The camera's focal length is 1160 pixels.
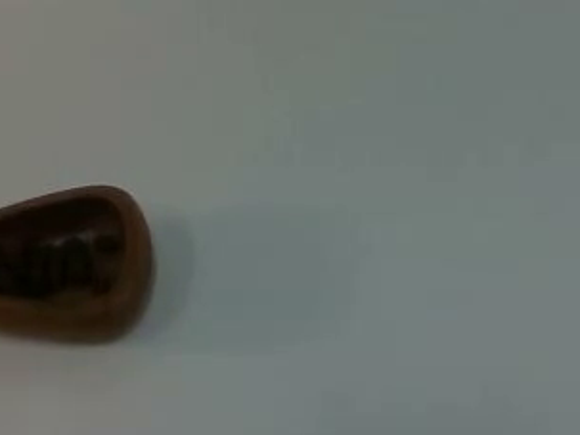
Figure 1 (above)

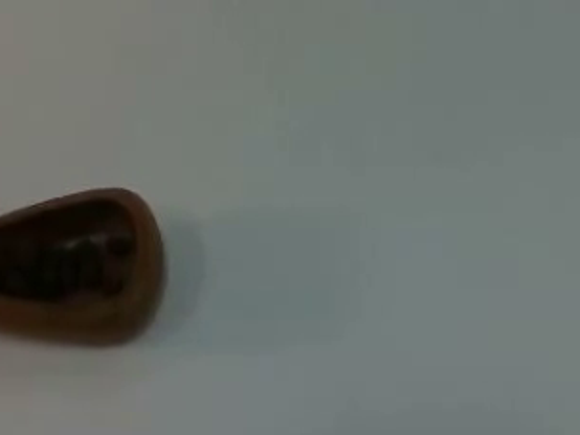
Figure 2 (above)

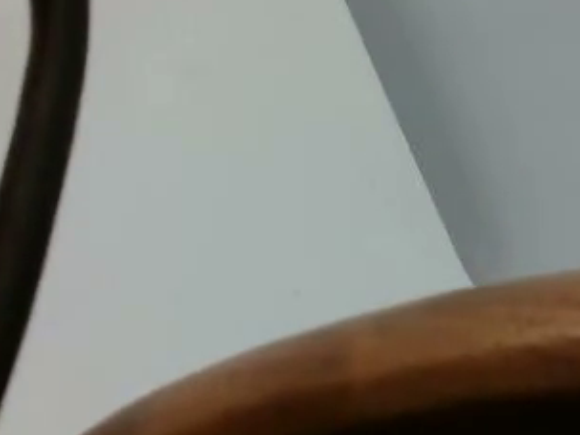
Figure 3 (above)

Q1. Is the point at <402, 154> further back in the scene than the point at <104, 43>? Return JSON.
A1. {"answer": true}

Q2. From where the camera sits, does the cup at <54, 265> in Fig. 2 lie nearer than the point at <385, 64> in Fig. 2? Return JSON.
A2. {"answer": true}

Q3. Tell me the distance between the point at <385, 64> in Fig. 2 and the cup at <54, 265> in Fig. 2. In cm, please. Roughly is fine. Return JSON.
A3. {"answer_cm": 20}

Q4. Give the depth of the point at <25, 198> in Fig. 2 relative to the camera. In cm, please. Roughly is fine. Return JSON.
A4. {"answer_cm": 56}

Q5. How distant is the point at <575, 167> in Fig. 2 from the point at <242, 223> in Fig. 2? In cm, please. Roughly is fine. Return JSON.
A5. {"answer_cm": 16}

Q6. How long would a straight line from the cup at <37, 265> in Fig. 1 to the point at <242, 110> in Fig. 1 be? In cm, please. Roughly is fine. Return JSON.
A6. {"answer_cm": 13}

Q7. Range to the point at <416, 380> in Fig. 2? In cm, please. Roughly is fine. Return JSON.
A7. {"answer_cm": 46}

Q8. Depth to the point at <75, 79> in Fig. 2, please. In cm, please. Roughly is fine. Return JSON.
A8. {"answer_cm": 61}

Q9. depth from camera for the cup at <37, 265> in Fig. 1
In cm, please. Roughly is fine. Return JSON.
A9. {"answer_cm": 51}

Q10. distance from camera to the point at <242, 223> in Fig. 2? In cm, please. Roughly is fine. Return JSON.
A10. {"answer_cm": 53}

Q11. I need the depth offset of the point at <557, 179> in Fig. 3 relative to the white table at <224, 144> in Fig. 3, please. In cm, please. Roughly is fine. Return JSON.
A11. {"answer_cm": 9}

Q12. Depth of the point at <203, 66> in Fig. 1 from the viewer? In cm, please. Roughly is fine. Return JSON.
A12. {"answer_cm": 61}

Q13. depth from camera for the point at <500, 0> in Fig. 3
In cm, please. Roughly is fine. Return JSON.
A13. {"answer_cm": 53}

